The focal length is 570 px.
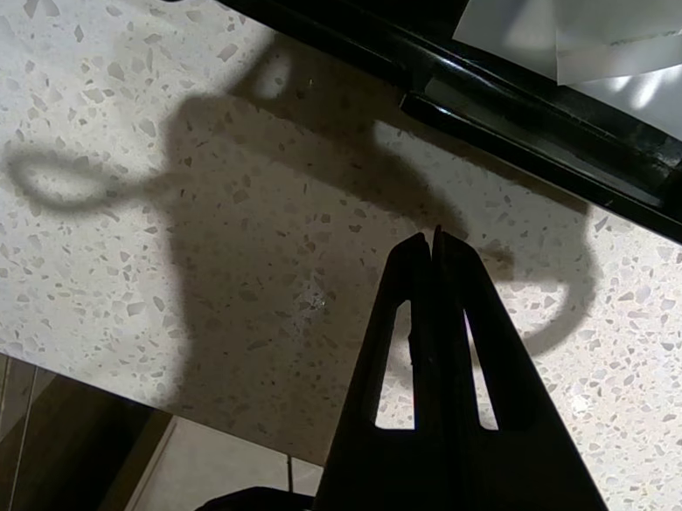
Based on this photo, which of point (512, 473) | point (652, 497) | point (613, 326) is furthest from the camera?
point (652, 497)

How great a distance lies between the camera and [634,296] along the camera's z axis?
17.4 centimetres

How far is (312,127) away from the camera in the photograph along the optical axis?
161 mm

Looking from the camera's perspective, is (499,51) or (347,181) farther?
(347,181)

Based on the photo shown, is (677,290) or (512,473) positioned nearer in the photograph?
(512,473)

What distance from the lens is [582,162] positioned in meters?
0.112

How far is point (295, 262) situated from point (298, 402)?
0.060 m

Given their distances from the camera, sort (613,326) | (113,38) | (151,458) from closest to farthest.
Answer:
(113,38), (613,326), (151,458)

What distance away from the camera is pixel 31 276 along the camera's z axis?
0.198 metres

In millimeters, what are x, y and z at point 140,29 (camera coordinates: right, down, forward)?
(-52, -59, 155)

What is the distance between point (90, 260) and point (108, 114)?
0.051m

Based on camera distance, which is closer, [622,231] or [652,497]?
[622,231]

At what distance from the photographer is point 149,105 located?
0.164 meters

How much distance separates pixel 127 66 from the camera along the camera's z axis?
0.160 m

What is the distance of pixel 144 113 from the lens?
6.52 inches

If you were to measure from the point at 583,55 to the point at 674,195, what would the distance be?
0.037m

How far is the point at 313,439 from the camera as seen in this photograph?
220 mm

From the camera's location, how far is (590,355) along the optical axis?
18.6 centimetres

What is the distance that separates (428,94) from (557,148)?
0.030 metres

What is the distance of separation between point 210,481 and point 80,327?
56.65 inches

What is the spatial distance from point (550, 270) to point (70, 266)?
0.511ft

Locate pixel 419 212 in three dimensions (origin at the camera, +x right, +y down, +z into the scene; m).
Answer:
(0.024, -0.013, 0.170)

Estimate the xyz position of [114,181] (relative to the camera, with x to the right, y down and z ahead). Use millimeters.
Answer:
(-68, -22, 177)
